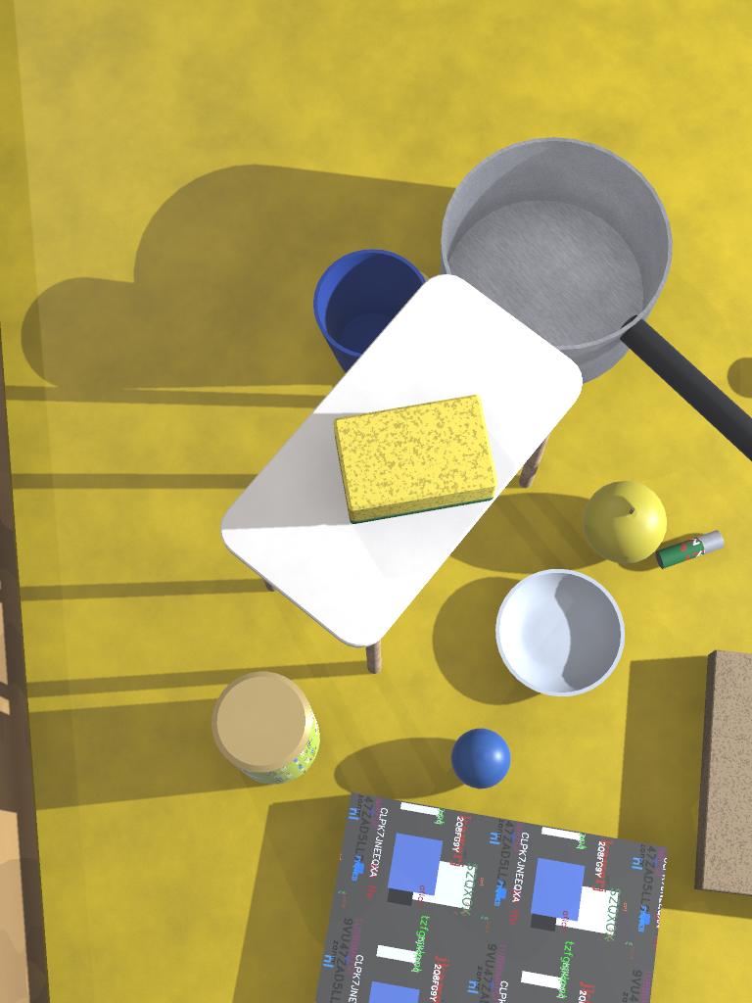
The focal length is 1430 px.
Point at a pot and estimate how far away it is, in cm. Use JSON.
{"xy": [577, 261], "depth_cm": 114.6}
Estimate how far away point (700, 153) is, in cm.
117.5
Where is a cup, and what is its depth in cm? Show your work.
Location: (362, 300)
Endpoints: (324, 335), (394, 254)
Apparent size = √((394 − 324)² + (335 − 254)²) = 107 px
Actual size ≈ 8.0 cm
Distance from the camera = focal length × actual size / apparent size = 1430 × 8.0 / 107 = 106.9 cm
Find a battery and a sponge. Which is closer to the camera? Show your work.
Battery: at (689, 549), depth ≈ 107.4 cm
Sponge: at (415, 458), depth ≈ 85.4 cm
Depths: 85.4 < 107.4
Answer: sponge
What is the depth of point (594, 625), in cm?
106.9
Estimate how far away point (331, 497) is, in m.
0.885
